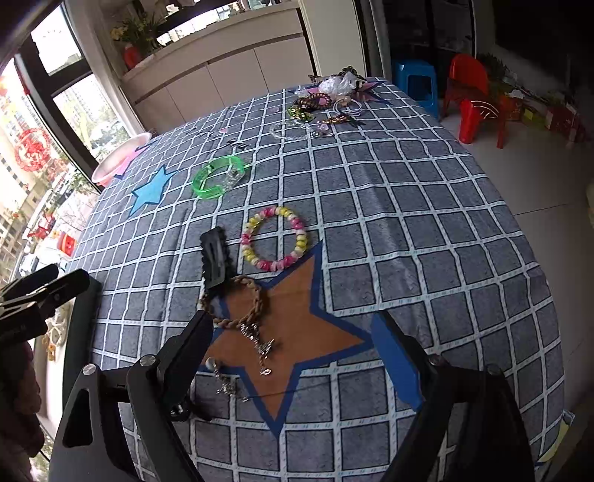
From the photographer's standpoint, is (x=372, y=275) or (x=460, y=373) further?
(x=372, y=275)

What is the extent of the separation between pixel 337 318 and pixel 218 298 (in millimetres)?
105

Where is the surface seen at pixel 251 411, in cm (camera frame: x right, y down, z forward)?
(-2.9, 11.9, 14.0)

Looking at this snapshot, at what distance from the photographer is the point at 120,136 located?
3.549ft

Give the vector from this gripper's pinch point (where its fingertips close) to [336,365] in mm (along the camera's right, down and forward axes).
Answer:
(32, 43, 17)

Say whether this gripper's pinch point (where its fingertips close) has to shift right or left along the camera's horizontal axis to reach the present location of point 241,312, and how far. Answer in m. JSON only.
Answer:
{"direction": "left", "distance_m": 0.043}

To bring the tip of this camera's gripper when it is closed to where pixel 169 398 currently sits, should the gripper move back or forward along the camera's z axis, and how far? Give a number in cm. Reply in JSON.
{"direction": "back", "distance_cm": 7.0}

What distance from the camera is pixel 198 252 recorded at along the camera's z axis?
0.23 metres

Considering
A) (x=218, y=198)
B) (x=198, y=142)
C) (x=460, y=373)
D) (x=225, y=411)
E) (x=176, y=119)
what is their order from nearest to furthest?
1. (x=460, y=373)
2. (x=225, y=411)
3. (x=218, y=198)
4. (x=198, y=142)
5. (x=176, y=119)

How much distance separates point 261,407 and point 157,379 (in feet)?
0.36

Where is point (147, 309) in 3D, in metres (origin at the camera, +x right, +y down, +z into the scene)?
(-0.159, 0.062, 0.212)

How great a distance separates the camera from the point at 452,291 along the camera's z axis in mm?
150

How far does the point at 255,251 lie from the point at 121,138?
64.24 inches

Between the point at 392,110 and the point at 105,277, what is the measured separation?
0.55m

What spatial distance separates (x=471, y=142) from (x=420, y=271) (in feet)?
4.85

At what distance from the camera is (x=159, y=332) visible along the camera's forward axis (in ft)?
0.63

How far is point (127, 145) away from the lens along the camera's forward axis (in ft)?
3.14

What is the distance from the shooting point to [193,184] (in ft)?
0.95

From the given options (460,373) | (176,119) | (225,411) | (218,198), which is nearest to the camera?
(460,373)

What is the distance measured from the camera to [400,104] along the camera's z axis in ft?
1.05

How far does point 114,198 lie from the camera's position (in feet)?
1.29

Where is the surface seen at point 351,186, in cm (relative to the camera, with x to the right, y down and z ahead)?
(6.4, -7.2, 23.2)

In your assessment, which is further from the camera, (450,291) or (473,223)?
(473,223)

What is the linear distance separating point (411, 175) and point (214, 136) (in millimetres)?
358

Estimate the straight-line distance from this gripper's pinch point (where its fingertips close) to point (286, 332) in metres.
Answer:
0.05

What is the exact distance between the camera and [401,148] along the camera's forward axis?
0.25 m
